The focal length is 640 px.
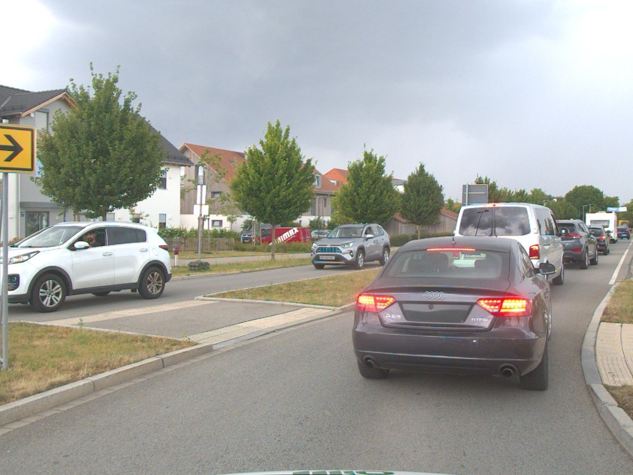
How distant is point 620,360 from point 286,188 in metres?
25.4

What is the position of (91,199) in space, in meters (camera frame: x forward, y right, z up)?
(21.92, -7.76, 1.26)

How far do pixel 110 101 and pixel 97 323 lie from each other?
14472 mm

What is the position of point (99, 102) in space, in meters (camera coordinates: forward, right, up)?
(22.37, -7.65, 4.53)

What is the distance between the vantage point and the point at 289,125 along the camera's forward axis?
3321 centimetres

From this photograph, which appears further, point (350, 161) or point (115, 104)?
point (350, 161)

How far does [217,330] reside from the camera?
9.67 metres

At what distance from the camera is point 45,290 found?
11.7 m

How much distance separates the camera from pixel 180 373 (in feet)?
22.7

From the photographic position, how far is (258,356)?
7.83 metres

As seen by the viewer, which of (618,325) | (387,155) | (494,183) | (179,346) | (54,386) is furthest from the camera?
(494,183)

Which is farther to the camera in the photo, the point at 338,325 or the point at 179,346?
the point at 338,325

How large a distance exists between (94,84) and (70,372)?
18633 mm

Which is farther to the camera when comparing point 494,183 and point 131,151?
point 494,183

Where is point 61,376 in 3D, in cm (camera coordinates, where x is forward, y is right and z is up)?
(627, -251, -130)

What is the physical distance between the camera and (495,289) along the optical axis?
5395 mm

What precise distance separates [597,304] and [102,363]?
30.9 feet

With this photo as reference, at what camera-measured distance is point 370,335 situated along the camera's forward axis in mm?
5692

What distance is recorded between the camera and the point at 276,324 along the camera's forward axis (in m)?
10.3

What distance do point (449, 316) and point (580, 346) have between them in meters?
3.55

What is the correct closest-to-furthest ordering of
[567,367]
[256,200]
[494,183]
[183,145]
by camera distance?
[567,367] < [256,200] < [183,145] < [494,183]

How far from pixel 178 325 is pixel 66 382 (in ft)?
13.2

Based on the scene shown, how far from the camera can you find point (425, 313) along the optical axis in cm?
548
